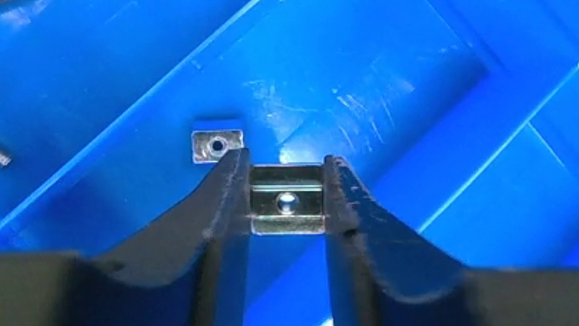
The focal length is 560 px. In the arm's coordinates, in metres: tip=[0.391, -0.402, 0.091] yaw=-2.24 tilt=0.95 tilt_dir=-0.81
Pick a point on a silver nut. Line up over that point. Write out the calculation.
Silver nut: pixel (290, 198)
Going straight down, the gripper lands at: (289, 171)
Gap right in the picture ≈ -0.002 m
Gap up in the picture ≈ -0.005 m
Picture right, in the arm's axes = (cos(yaw), sin(yaw)) = (cos(-2.24), sin(-2.24)) = (-0.620, -0.784)
Picture up, in the arm's axes = (-sin(yaw), cos(yaw)) = (0.784, -0.620)
Move = gap right · picture right + gap up · picture up = -0.002 · (-0.620, -0.784) + (-0.005) · (0.784, -0.620) = (-0.003, 0.005) m
Target = tip + move = (0.391, -0.402) + (-0.003, 0.005) = (0.388, -0.397) m
Distance to move = √((-0.003)² + 0.005²) = 0.006 m
Lined up to begin with (within 0.02 m)? 0.006 < 0.02, so yes
